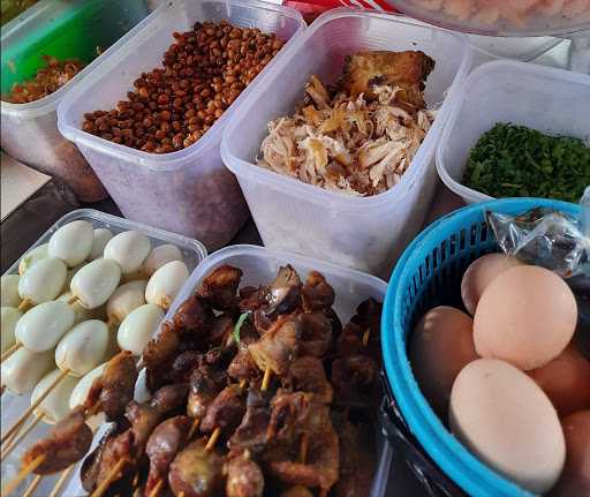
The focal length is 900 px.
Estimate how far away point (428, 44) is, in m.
0.616
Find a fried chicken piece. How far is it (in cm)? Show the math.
Pixel: (388, 74)
Edge pixels: (343, 72), (428, 76)
Apparent size = √((428 - 343)² + (76 - 72)²) = 85 px
Actual size ≈ 5.5 cm
Distance = focal length · actual size / apparent size = 900 · 5.5 / 85 = 58.2 cm
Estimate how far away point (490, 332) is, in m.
0.428
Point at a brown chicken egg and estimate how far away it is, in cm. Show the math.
Pixel: (508, 423)
Edge pixels: (463, 368), (554, 482)
Apparent size = √((554 - 463)² + (482 - 368)²) = 146 px
Actual size ≈ 6.5 cm
Distance = focal length · actual size / apparent size = 900 · 6.5 / 146 = 40.1 cm
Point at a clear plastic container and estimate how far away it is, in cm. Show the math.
Pixel: (318, 205)
Edge pixels: (304, 254), (387, 16)
Apparent size = √((387 - 304)² + (254 - 16)²) = 252 px
Actual size ≈ 15.4 cm
Distance = focal length · actual size / apparent size = 900 · 15.4 / 252 = 55.0 cm
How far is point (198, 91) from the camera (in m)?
0.605
